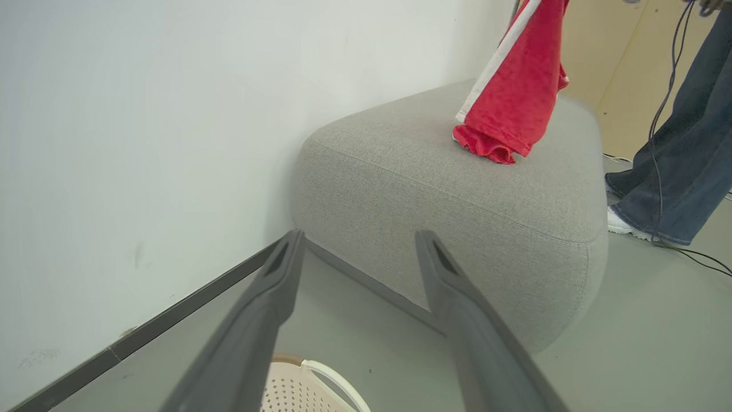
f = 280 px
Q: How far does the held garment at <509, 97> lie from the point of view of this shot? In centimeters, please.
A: The camera is 41.6cm from the held garment at <509, 97>.
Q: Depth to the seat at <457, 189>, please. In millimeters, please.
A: Approximately 415mm.
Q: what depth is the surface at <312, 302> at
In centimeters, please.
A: Close to 60.4cm.
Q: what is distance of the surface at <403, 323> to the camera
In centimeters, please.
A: Roughly 58.6cm.
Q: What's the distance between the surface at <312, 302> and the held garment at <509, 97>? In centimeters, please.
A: That's roughly 53.5cm.
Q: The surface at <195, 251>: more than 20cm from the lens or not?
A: yes
